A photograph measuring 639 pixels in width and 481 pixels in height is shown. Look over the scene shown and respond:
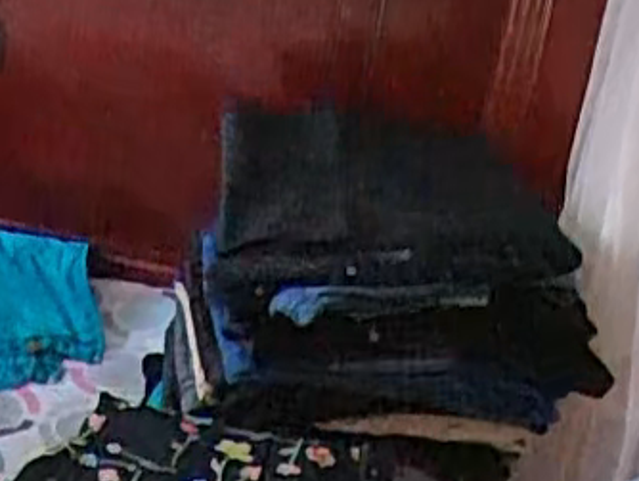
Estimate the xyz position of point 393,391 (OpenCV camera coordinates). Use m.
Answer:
(0.064, 0.133, 1.028)

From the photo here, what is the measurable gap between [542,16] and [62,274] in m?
0.672

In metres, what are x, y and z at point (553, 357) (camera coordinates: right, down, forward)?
(0.204, 0.102, 1.037)

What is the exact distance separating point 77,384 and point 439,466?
481 mm

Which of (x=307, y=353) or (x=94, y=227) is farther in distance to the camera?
(x=94, y=227)

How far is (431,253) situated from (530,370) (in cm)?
14.7

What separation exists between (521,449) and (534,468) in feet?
0.113

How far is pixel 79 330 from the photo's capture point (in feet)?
4.669

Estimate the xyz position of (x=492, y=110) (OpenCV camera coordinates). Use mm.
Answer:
(182, -137, 1263)

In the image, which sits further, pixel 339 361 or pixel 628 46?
pixel 339 361

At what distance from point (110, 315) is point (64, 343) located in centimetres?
7.5

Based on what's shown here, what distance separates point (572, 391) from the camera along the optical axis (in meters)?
1.070

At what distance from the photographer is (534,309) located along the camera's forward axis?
3.277ft

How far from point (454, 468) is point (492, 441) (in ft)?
0.140

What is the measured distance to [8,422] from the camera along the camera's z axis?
129.3cm

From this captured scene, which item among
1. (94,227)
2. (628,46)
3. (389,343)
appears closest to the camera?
(628,46)

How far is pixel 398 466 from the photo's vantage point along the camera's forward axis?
1.063 metres

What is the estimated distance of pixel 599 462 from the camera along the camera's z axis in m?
1.128

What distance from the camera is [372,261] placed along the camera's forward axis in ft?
3.151

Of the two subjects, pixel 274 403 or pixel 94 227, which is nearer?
pixel 274 403

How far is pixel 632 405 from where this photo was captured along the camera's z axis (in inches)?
43.41

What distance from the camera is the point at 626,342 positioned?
104.2 cm

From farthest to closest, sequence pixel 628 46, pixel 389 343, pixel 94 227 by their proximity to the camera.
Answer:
pixel 94 227, pixel 389 343, pixel 628 46
